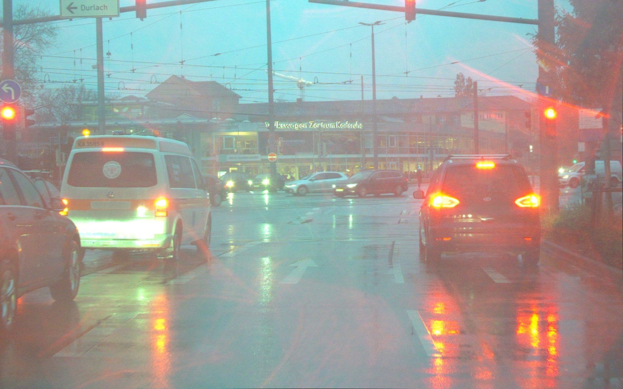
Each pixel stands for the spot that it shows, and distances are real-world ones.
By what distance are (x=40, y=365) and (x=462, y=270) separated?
9400 mm

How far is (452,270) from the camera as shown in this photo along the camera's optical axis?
17405 millimetres

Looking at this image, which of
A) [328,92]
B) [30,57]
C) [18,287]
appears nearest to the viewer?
[18,287]

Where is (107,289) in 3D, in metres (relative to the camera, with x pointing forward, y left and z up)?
(17.62, 3.21, -1.56)

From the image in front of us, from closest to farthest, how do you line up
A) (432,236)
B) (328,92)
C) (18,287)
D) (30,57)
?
(18,287), (432,236), (30,57), (328,92)

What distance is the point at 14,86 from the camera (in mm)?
28181

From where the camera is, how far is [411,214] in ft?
57.4

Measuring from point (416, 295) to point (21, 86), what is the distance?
48.0ft

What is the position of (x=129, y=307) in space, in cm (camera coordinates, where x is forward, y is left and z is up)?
(1761, 284, -184)

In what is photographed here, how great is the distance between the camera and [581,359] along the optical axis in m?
28.5

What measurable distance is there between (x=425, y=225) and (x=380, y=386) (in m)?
9.72

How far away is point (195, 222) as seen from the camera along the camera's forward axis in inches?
757

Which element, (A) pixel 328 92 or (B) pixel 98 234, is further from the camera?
(A) pixel 328 92

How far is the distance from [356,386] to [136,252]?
10.1m

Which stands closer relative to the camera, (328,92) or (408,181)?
(408,181)

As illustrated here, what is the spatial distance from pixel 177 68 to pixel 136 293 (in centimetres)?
1210

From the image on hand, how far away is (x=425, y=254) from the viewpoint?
57.3 ft

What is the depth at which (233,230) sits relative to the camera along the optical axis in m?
17.8

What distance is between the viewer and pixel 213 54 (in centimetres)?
2855

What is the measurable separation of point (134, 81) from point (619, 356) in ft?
46.8

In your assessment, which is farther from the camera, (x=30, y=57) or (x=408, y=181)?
(x=30, y=57)

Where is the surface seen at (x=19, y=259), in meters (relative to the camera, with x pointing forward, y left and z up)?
(9.39, 2.45, -0.58)

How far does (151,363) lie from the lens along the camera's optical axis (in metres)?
17.5
